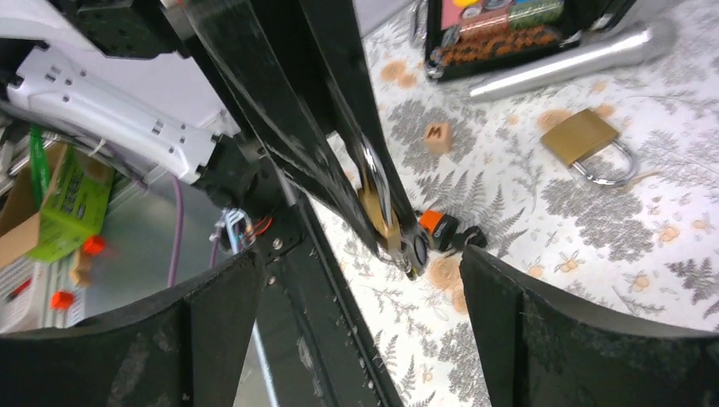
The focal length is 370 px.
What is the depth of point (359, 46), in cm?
15.1
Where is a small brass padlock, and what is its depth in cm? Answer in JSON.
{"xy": [582, 135], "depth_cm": 42.2}
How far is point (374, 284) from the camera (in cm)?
46.5
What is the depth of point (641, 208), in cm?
38.0
